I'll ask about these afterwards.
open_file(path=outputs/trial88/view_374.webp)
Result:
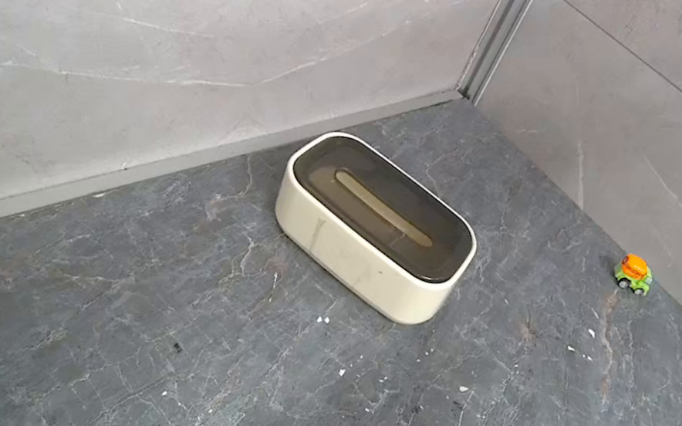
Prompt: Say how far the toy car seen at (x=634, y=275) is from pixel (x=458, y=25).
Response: 41.7 cm

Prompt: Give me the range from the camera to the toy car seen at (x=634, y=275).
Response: 64.6 cm

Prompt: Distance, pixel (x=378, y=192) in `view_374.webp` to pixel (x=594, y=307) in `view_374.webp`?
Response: 31.6 cm

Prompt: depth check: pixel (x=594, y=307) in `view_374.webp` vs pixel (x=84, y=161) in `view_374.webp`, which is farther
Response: pixel (x=594, y=307) in `view_374.webp`

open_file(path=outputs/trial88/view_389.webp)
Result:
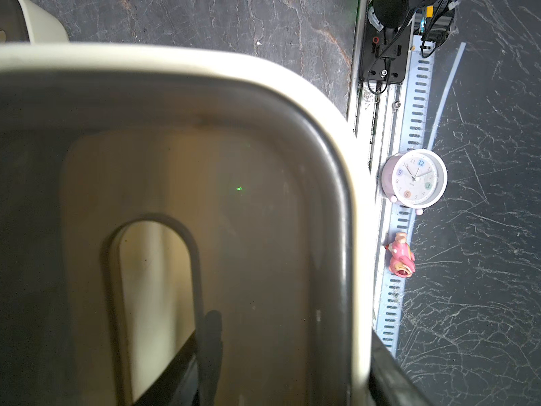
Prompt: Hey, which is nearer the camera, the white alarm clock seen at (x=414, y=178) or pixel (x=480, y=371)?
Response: the white alarm clock seen at (x=414, y=178)

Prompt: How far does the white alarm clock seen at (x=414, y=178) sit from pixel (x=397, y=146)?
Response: 5.7 cm

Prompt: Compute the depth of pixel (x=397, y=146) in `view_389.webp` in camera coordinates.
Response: 35.8 cm

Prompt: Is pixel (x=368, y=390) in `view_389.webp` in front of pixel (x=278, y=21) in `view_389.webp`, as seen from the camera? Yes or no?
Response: yes

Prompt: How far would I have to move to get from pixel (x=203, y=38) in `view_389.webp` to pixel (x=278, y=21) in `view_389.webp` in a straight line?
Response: 12.1 cm

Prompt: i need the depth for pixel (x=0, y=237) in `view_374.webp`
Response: 44.9 cm

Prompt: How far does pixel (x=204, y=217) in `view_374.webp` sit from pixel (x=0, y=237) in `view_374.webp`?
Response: 16.8 cm

